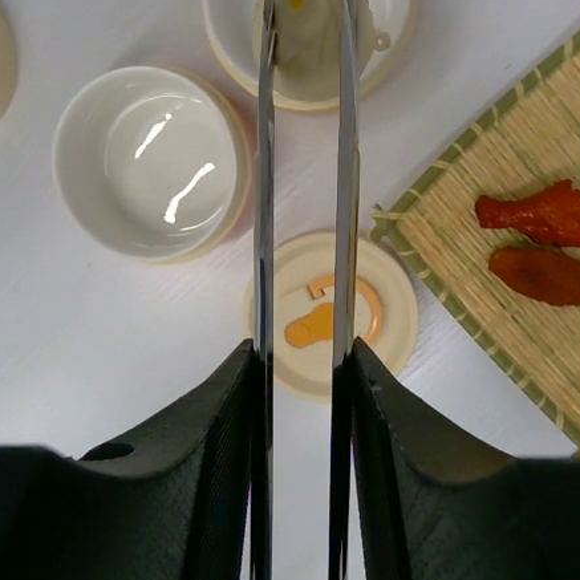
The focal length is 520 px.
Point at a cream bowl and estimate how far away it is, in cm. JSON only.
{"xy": [151, 154], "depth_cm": 33.3}
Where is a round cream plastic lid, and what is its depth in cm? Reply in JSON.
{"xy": [385, 307], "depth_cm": 33.5}
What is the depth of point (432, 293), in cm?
34.4
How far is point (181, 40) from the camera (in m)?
0.329
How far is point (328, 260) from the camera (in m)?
0.335
